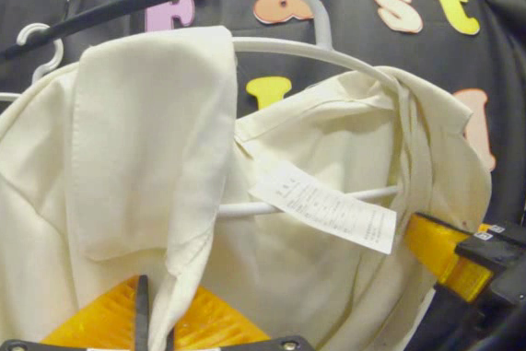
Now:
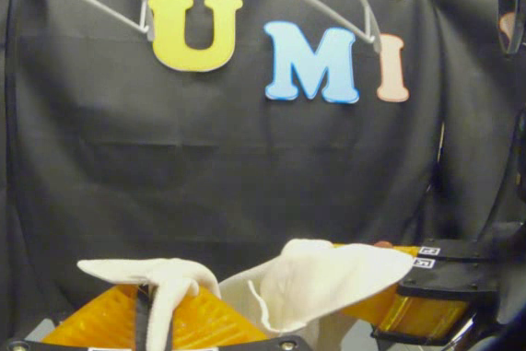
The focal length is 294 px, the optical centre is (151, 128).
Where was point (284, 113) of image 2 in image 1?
hidden
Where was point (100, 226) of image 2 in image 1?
hidden
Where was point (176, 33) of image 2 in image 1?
hidden
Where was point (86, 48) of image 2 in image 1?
hidden
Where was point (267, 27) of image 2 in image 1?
hidden
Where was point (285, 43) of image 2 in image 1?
hidden
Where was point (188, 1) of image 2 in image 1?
hidden
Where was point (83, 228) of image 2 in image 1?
hidden
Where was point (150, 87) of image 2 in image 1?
hidden
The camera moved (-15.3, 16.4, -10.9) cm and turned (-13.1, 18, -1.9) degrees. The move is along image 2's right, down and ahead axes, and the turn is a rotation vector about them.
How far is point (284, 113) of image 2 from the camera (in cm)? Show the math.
In image 1: hidden, so can't triangulate
Estimated depth ≈ 81.8 cm
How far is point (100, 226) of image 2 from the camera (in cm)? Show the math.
In image 1: hidden, so can't triangulate
Estimated depth ≈ 92.1 cm
